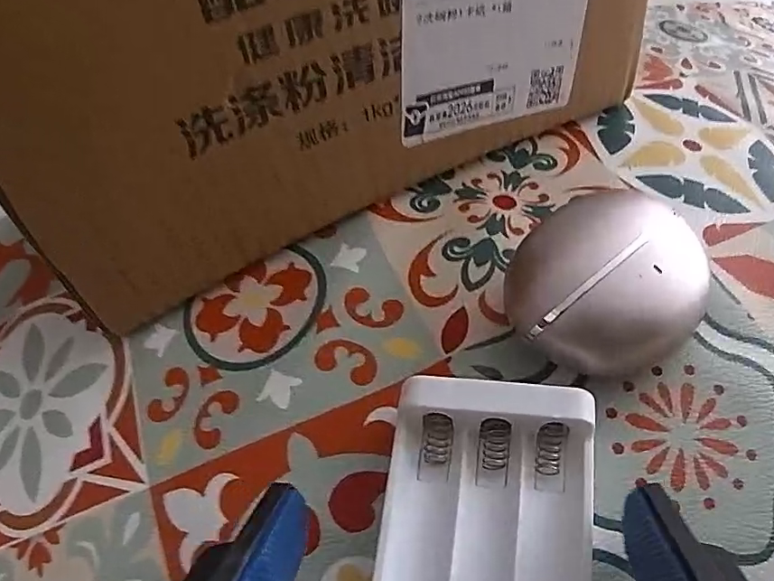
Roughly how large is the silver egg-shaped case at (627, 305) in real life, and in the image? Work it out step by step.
Real size ~ 5.0 cm
Endpoints: (545, 218), (672, 353)
Apparent size = sqrt((672 - 545)**2 + (353 - 218)**2) = 185 px
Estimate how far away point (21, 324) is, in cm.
17.3
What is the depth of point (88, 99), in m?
0.10
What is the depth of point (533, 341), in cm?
14.1
